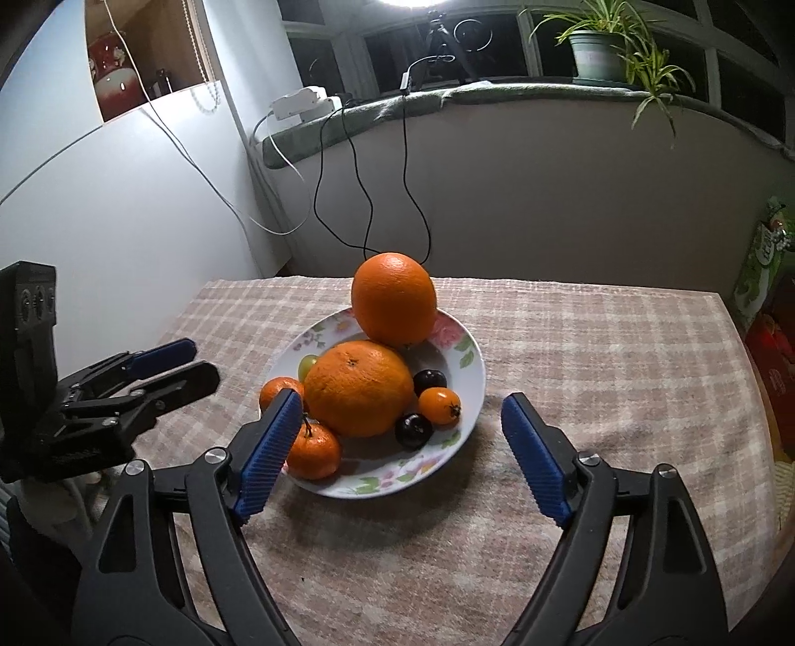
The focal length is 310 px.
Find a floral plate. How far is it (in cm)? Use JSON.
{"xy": [376, 467], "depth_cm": 18.4}
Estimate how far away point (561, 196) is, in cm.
47.5
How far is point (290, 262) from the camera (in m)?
0.793
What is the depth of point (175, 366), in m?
0.181
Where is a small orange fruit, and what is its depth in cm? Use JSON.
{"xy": [440, 404], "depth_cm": 18.4}
